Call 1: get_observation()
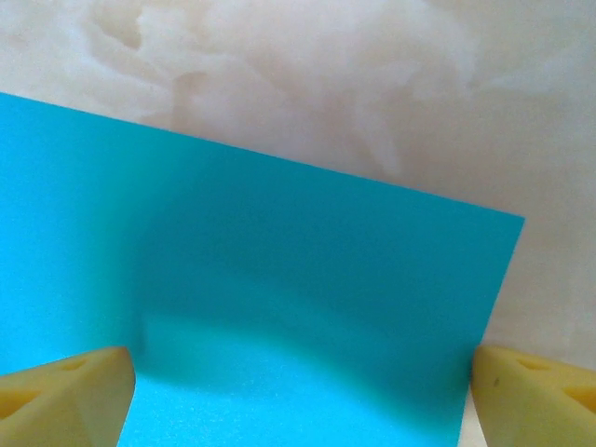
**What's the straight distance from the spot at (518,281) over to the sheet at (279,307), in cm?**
6.0 cm

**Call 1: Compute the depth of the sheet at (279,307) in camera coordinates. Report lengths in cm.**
9.6 cm

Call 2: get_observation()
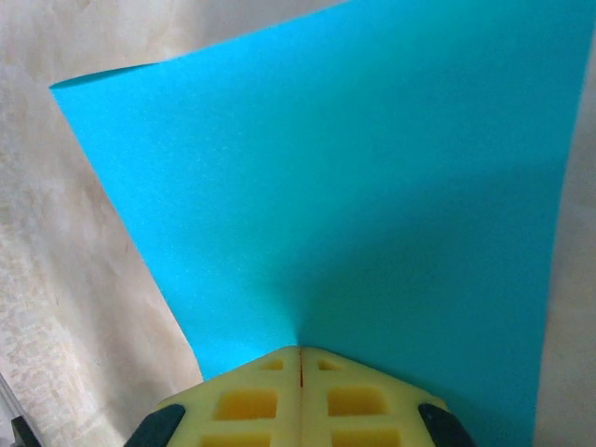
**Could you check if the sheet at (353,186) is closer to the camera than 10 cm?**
yep

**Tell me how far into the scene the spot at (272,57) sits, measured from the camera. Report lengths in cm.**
7.3 cm

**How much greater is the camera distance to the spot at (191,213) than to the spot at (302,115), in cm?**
2.9 cm

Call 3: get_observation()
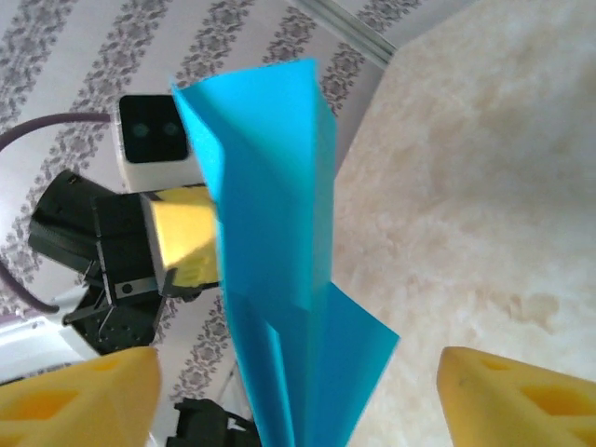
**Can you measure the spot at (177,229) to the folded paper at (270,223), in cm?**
5.7 cm

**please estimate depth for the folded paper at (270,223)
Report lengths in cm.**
14.0 cm

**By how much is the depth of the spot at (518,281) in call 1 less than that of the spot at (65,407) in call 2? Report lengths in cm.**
19.0 cm

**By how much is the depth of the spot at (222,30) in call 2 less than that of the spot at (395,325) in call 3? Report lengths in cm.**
32.2 cm

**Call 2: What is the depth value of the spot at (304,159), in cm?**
7.6 cm

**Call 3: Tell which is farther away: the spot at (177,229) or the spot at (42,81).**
the spot at (42,81)

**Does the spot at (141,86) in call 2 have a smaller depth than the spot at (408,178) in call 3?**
yep

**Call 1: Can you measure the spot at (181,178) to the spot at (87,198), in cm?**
2.7 cm

